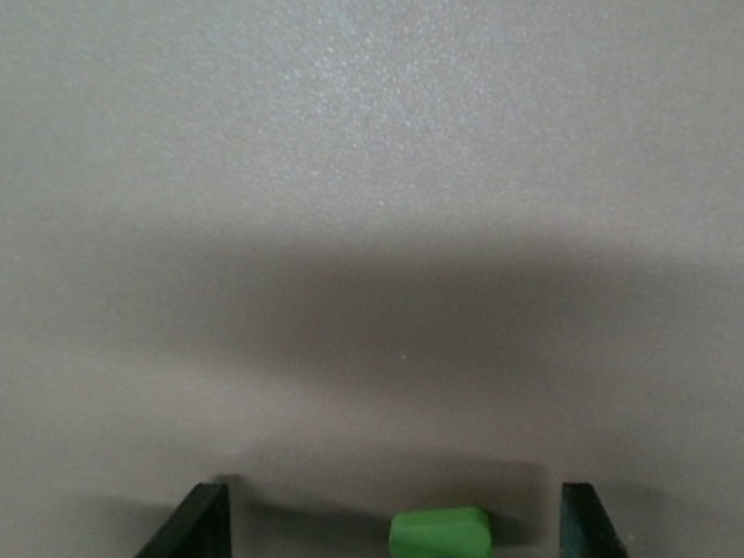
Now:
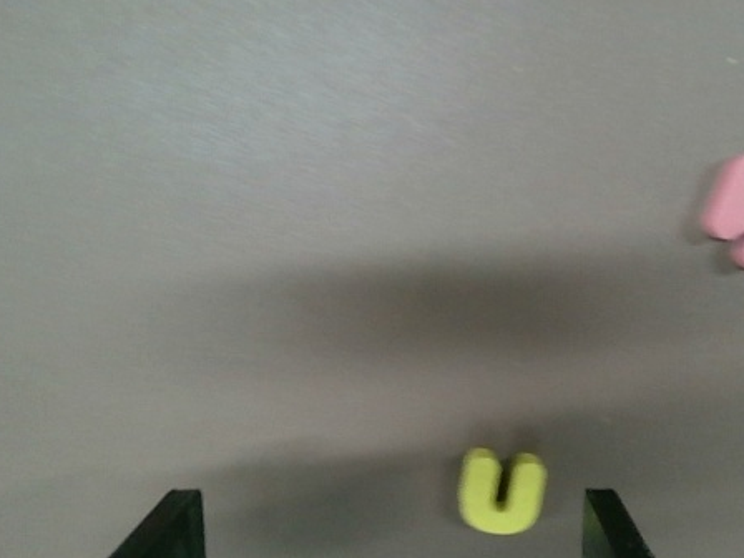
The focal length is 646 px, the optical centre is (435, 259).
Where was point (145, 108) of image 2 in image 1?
[192, 438]
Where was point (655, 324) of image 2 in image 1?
out of view
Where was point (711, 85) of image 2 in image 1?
out of view
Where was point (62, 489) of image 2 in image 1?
out of view
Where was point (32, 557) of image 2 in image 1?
out of view
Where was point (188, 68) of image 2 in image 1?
[257, 412]
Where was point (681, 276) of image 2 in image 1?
out of view
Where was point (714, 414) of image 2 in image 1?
out of view
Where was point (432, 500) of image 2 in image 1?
out of view
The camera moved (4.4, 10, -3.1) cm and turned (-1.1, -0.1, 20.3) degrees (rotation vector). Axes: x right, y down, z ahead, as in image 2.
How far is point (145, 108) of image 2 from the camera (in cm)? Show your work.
Same point in image 1: (192, 438)
Lens distortion: small
Corrected for the turn = (192, 438) rotated by (1.1, 0.1, -20.3) degrees = (269, 497)
Disparity in y = 497 - 108 = 389 px
Pixels from centre = 497 - 259 = 238 px
Depth = (focal length * move down - pixels from centre * move ahead) / disparity = (646 * 10 - 238 * (-3.1)) / 389 = (6460 - (-737.8)) / 389 = 7197.8 / 389 = 18.5 cm
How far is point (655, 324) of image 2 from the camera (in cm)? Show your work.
Same point in image 1: out of view, so can't triangulate
Depth by eye: about 20.0 cm
